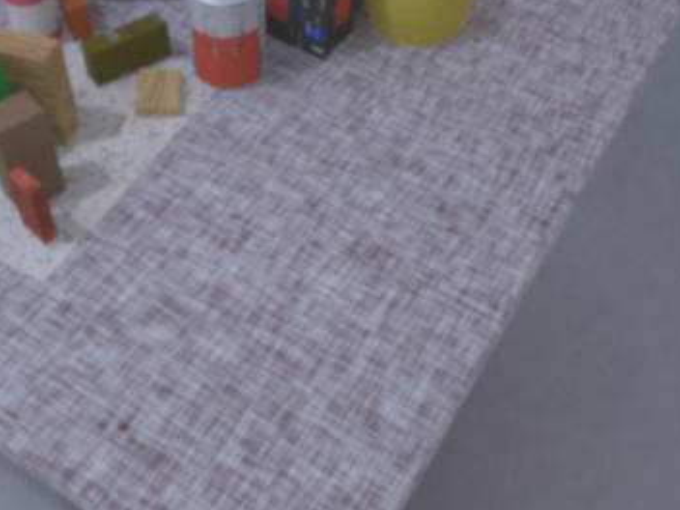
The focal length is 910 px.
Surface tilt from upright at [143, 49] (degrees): 0 deg
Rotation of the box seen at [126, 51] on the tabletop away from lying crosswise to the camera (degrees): 37 deg
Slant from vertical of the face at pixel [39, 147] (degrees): 0 deg
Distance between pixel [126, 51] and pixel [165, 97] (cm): 7 cm
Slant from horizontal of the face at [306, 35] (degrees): 90 deg
